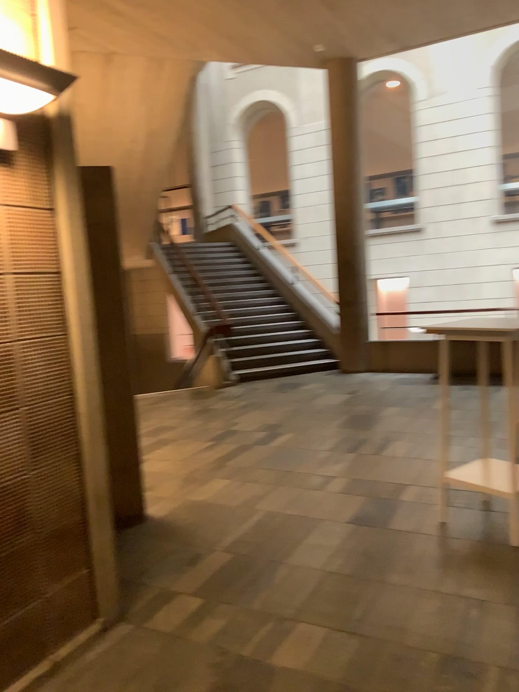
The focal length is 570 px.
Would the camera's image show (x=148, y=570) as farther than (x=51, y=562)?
Yes

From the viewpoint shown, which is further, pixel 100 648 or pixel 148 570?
pixel 148 570

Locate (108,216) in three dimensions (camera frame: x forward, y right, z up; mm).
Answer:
(3555, -944, 791)

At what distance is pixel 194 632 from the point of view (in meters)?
2.46

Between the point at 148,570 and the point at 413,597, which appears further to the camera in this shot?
the point at 148,570

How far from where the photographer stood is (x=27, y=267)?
7.25ft

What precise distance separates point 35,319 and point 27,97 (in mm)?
800

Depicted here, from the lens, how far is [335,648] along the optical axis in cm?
229

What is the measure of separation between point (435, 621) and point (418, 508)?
122 cm

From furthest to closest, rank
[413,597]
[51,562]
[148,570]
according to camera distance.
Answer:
[148,570] > [413,597] > [51,562]

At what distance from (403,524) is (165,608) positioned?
1488 mm

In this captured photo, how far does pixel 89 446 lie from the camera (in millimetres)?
2447

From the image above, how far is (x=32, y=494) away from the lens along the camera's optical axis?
7.27ft

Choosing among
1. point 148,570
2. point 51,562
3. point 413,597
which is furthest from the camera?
point 148,570

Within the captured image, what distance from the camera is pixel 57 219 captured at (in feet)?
7.66

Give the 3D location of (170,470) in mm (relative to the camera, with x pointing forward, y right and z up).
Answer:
(4695, -738, -1033)

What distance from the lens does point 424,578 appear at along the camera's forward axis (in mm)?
2781

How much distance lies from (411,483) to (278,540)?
122cm

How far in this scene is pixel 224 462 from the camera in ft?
15.8

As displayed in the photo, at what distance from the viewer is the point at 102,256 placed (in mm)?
3455

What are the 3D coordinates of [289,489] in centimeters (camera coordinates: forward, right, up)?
(410, 20, -104)

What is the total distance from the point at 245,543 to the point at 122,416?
44.3 inches

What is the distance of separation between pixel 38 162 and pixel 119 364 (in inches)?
63.9
